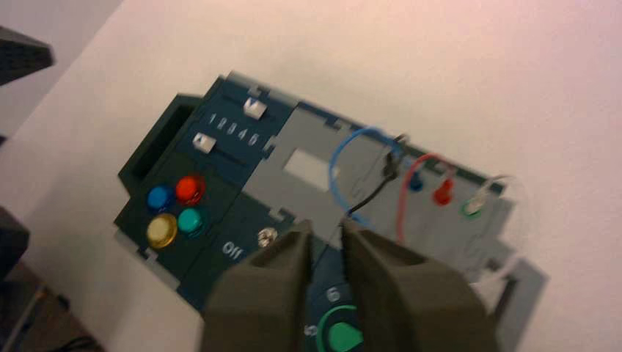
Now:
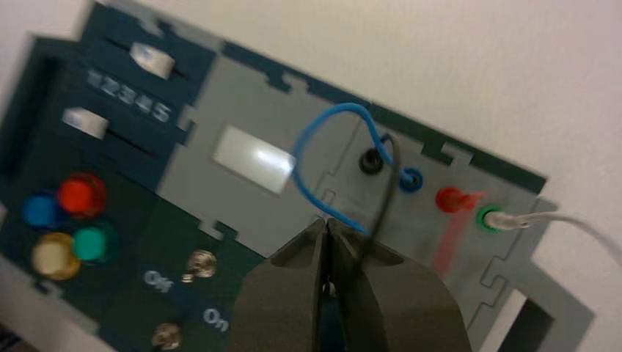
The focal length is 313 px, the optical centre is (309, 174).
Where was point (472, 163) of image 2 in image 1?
[457, 175]
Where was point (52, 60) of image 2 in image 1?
[185, 107]
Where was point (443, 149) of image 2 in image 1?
[437, 165]
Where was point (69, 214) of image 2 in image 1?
[178, 201]
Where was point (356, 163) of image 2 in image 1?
[380, 173]
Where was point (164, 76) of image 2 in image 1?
[258, 118]
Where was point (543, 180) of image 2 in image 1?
[504, 186]
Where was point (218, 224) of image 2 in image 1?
[281, 211]
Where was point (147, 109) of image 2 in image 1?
[245, 137]
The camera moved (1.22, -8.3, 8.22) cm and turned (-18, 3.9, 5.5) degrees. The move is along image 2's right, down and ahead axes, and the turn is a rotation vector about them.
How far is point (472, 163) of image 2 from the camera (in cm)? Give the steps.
Match in image 1: (457, 175)
Lens distortion: small
Corrected for the turn = (457, 175) rotated by (18, -3.9, -5.5) degrees = (434, 61)
Disparity in y = 61 - 163 = -102 px
Pixels from centre = 61 - 174 = -113 px
Depth = (focal length × move down - pixels from centre × move ahead) / disparity = (313 × (-8.3) - (-113) × 8.22) / (-102) = (-2597.9 - (-928.86)) / (-102) = -1669.04 / (-102) = 16.4 cm
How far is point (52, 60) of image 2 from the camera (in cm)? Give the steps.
Match in image 1: (185, 107)
Lens distortion: small
Corrected for the turn = (185, 107) rotated by (18, -3.9, -5.5) degrees = (130, 5)
Disparity in x = 130 - 52 = 78 px
Pixels from centre = 130 - 309 = -179 px
Depth = (focal length × move right - pixels from centre × move ahead) / disparity = (313 × 1.22 - (-179) × 8.22) / 78 = (381.86 - (-1471.38)) / 78 = 1853.24 / 78 = 23.8 cm
